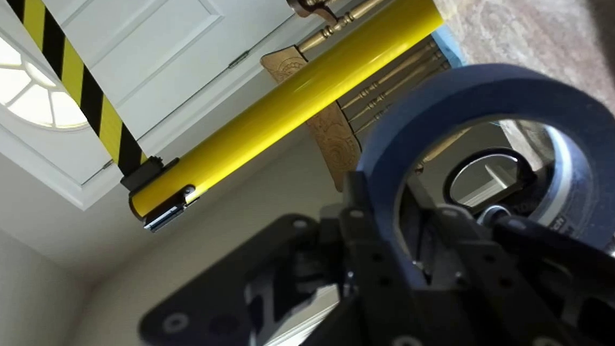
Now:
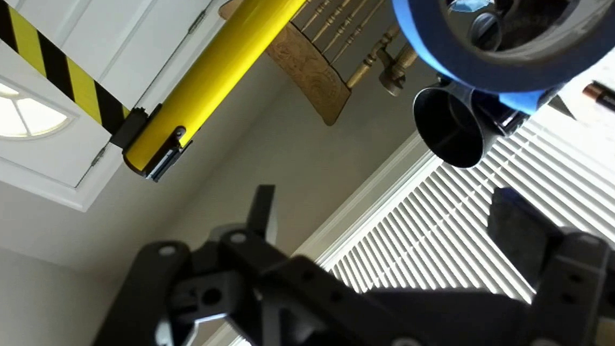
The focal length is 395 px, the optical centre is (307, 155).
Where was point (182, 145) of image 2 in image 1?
[188, 202]
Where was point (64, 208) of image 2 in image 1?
[65, 202]
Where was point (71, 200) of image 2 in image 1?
[75, 196]
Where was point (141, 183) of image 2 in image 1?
hidden
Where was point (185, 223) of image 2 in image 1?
[177, 245]
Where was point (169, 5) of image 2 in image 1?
[217, 39]
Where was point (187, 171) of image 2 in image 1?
hidden
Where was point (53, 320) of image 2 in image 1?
[20, 312]
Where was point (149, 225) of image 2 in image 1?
[141, 238]
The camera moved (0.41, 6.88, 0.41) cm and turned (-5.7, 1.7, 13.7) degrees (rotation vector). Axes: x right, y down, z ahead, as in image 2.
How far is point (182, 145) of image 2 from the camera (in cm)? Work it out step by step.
Match in image 1: (188, 202)
Lens distortion: small
Corrected for the turn = (188, 202) rotated by (5.7, -1.7, -13.7) degrees = (186, 191)
Disparity in y = 191 - 145 = 46 px
Pixels from centre = 191 - 155 = 36 px
Depth = (focal length * move down - pixels from centre * move ahead) / disparity = (395 * 6.88 - 36 * 0.41) / 46 = (2717.6 - 14.76) / 46 = 2702.84 / 46 = 58.8 cm
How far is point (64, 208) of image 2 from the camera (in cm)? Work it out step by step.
Match in image 1: (65, 202)
Lens distortion: small
Corrected for the turn = (65, 202) rotated by (5.7, -1.7, -13.7) degrees = (66, 221)
Disparity in y = 221 - 208 = 13 px
Pixels from centre = 221 - 155 = 66 px
Depth = (focal length * move down - pixels from centre * move ahead) / disparity = (395 * 6.88 - 66 * 0.41) / 13 = (2717.6 - 27.06) / 13 = 2690.54 / 13 = 207.0 cm
